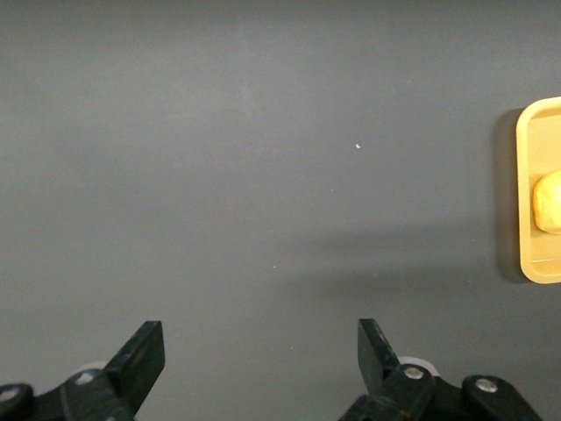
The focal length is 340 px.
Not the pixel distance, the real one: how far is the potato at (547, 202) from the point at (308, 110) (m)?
0.355 m

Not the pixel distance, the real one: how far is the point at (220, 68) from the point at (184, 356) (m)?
0.471 m

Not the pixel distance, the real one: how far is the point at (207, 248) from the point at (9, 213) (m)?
0.334 m

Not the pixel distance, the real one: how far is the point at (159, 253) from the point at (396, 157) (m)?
0.401 m

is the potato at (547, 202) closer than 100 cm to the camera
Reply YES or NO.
YES

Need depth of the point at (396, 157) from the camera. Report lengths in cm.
50.3 cm

